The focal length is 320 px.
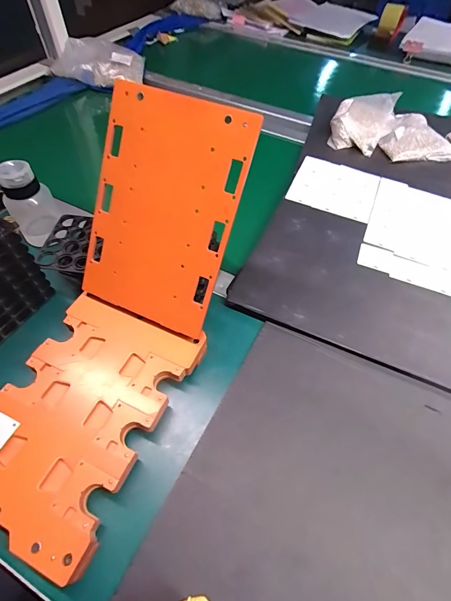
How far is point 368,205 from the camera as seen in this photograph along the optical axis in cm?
55.2

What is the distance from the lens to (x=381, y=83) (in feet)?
3.362

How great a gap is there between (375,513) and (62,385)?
338mm

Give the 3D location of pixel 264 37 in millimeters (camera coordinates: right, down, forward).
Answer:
(131, -870, 1075)

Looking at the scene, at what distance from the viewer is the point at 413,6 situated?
5.922 feet

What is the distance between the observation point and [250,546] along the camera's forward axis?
292 mm

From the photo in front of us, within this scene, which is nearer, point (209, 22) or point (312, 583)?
point (312, 583)

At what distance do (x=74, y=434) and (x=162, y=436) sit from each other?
0.289 ft

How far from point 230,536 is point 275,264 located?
32.7 centimetres

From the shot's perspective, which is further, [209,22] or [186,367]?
[209,22]

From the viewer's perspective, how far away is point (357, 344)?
0.408 meters

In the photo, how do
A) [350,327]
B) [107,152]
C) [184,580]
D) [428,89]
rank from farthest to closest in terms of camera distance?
1. [428,89]
2. [350,327]
3. [107,152]
4. [184,580]

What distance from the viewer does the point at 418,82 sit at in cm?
101.1

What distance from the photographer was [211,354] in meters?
0.406

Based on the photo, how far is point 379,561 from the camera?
0.287 m

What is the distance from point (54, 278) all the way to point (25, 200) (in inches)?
4.45

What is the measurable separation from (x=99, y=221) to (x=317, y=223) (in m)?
0.332

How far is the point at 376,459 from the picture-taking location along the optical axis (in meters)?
0.333

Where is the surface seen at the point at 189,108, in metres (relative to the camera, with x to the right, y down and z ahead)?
(-0.034, -0.182, 0.306)

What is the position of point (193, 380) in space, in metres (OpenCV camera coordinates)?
(-0.038, 0.096, 0.388)

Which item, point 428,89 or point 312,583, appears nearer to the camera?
point 312,583

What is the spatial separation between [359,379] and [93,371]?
11.96 inches

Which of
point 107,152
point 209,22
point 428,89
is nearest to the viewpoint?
point 107,152
